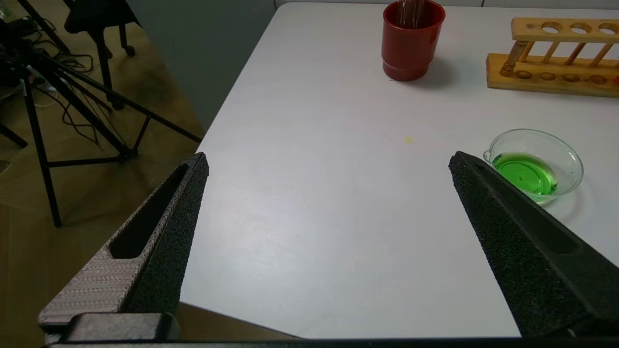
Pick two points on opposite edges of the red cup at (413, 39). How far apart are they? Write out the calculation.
Physical span ~ 7.3 cm
Edge pixels: (382, 38), (436, 41)
Apparent span = sqrt((436 - 382)**2 + (41 - 38)**2) = 54 px
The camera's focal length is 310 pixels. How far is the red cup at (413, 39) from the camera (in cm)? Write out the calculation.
Distance = focal length * physical span / apparent span = 310 * 7.3 / 54 = 41.9 cm
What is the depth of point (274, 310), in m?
0.320
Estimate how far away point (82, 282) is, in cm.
6.8
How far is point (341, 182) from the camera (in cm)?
38.9
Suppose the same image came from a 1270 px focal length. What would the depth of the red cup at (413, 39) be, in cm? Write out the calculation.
Distance = focal length * physical span / apparent span = 1270 * 7.3 / 54 = 171.7 cm
